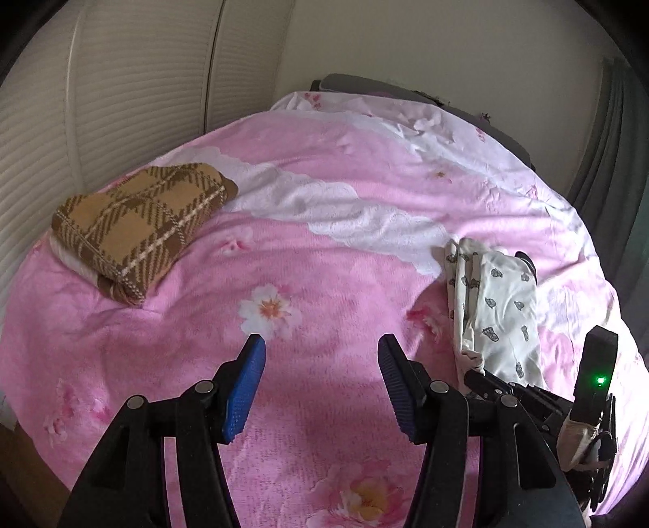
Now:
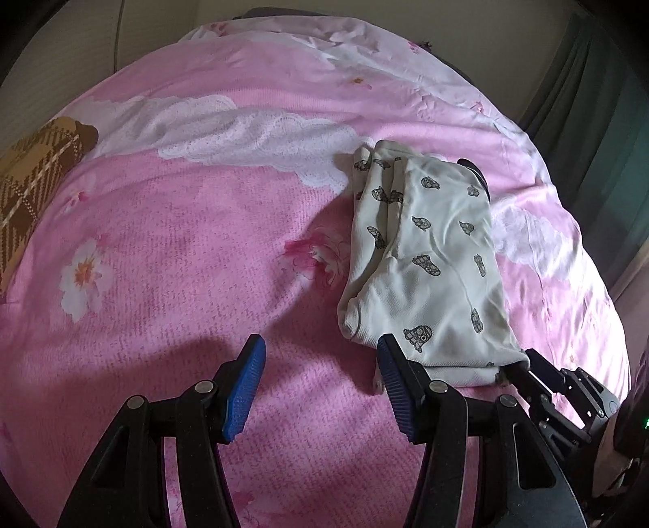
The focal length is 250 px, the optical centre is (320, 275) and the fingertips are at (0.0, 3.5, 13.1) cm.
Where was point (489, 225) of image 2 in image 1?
[534, 303]
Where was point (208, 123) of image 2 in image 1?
[342, 209]
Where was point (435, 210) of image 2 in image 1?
[499, 293]
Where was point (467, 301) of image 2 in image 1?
[514, 357]
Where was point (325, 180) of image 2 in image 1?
[430, 270]
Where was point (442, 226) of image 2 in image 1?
[503, 305]
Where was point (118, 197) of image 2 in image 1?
[289, 258]
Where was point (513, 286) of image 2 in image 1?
[549, 348]
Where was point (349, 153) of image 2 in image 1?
[442, 246]
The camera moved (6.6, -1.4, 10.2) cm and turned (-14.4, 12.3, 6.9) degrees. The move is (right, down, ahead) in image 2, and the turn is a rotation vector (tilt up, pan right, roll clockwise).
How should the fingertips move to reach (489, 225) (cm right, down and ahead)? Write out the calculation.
In image 1: (534, 303)
Lens distortion: too large to triangulate
Estimated depth ≈ 23.7 cm
Right of the camera ≈ 19.6 cm
Down from the camera ≈ -5.8 cm
Offset = (right, down, depth) - fingertips = (19.6, -5.8, 23.7) - (0.0, 3.5, 13.1) = (19.6, -9.3, 10.6) cm
Would closing now pinch that exact spot? no
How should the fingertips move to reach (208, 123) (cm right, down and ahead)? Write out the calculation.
In image 1: (342, 209)
Lens distortion: too large to triangulate
Estimated depth ≈ 22.1 cm
Right of the camera ≈ -12.5 cm
Down from the camera ≈ -16.9 cm
Offset = (right, down, depth) - fingertips = (-12.5, -16.9, 22.1) - (0.0, 3.5, 13.1) = (-12.5, -20.4, 9.0) cm
Would closing now pinch that exact spot? no
